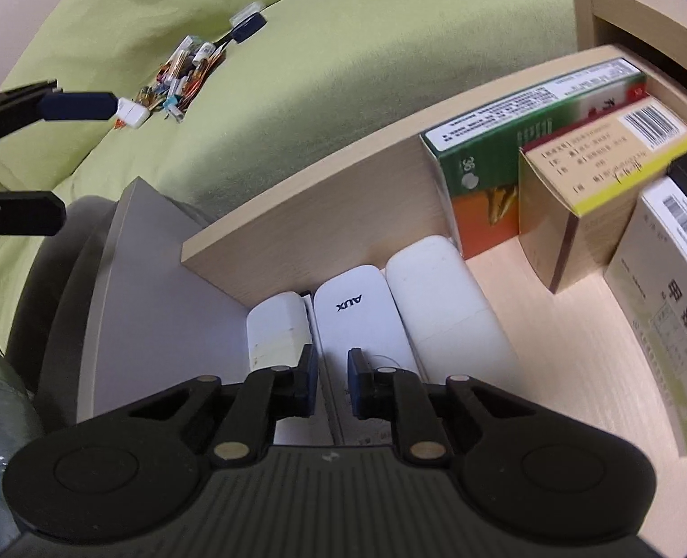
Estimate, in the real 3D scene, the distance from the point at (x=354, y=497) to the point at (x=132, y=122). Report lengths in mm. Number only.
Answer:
677
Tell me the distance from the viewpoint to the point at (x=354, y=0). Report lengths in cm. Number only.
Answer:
36
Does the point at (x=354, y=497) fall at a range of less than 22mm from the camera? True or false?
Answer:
false
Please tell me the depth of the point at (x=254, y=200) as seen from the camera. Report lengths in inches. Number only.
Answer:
6
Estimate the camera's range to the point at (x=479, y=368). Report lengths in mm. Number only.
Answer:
147
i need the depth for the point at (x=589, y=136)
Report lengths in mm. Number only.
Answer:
108
